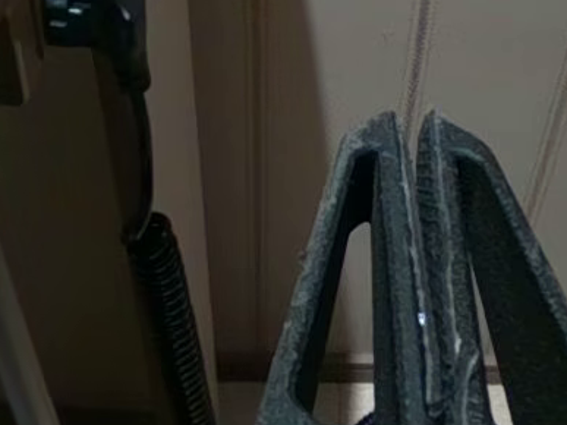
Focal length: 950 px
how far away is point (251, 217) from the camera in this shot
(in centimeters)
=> Around 90.9 cm.
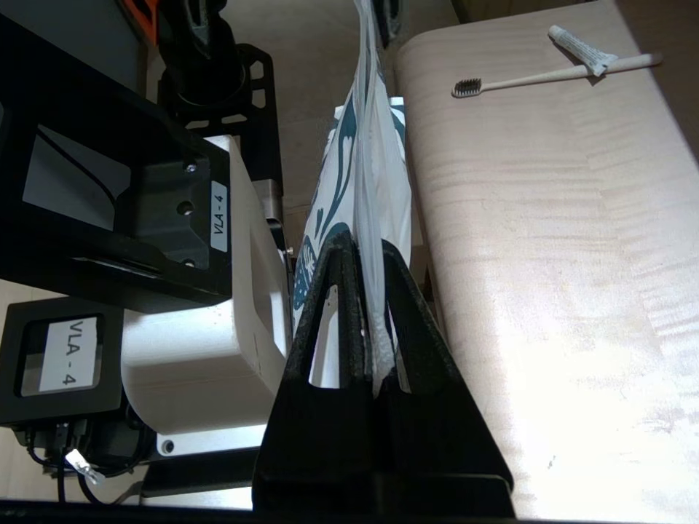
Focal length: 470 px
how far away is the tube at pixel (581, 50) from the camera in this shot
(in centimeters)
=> Around 43.0 cm.
